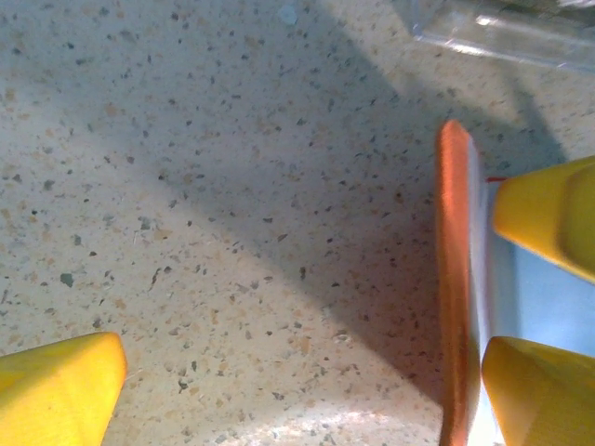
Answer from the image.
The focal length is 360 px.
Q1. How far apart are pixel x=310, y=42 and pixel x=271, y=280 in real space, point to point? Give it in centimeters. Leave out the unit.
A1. 8.8

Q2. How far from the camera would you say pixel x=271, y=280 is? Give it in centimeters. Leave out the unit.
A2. 12.3

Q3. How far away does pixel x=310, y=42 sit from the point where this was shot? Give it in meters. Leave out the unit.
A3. 0.134

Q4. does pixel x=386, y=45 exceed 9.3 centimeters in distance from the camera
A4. Yes

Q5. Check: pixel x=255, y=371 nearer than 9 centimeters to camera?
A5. No

